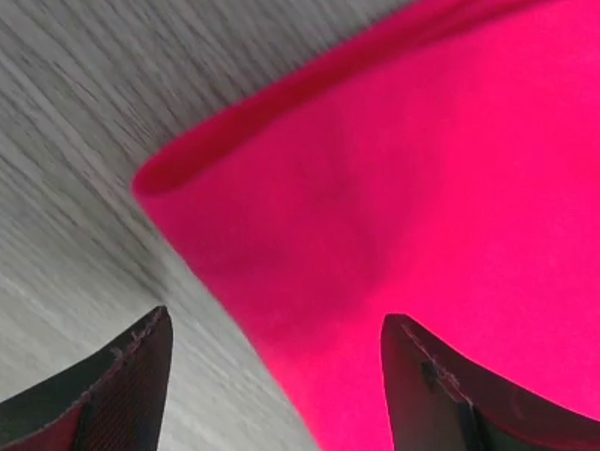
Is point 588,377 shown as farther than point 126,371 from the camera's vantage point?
Yes

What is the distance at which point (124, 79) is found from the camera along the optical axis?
0.128 meters

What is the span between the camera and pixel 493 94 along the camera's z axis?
148 mm

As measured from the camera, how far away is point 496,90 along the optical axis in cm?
14.8

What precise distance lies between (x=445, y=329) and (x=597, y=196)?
5.8 cm

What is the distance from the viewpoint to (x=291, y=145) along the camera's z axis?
142mm

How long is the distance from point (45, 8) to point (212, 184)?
0.051 metres

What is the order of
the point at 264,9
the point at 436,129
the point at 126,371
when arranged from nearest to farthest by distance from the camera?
the point at 126,371 → the point at 264,9 → the point at 436,129

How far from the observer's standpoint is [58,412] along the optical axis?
0.081 meters

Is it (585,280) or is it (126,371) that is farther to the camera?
(585,280)

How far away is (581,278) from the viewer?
18.3cm

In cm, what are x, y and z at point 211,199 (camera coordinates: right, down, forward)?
(-2.2, -0.6, 14.3)

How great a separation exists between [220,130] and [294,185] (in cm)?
2.3

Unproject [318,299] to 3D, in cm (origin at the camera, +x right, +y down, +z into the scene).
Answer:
(0.5, 2.1, 16.4)

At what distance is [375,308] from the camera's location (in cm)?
17.0

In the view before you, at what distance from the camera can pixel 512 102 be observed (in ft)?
0.493

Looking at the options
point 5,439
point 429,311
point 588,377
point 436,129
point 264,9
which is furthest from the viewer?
point 588,377

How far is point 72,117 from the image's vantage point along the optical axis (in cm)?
12.9

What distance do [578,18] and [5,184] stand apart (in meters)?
0.141

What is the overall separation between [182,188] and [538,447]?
0.101 m

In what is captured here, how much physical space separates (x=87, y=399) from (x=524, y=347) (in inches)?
5.84

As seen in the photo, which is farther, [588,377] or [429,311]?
[588,377]

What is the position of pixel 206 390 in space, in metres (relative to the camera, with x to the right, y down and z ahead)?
(-0.028, 0.049, 0.172)
